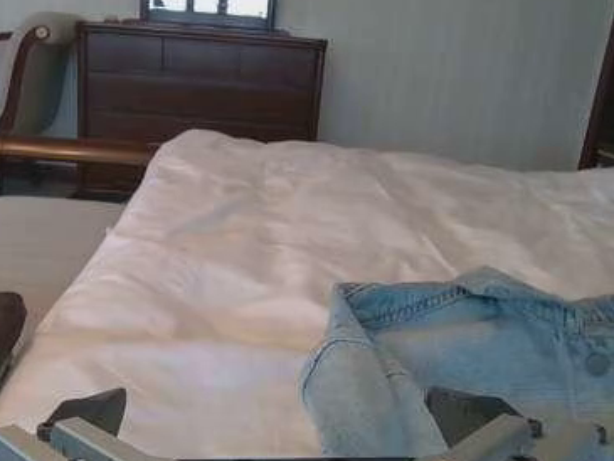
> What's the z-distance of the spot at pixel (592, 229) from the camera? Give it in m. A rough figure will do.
1.2 m
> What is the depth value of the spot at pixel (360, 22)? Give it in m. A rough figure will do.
3.6 m
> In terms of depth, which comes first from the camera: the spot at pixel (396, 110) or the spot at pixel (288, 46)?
the spot at pixel (288, 46)
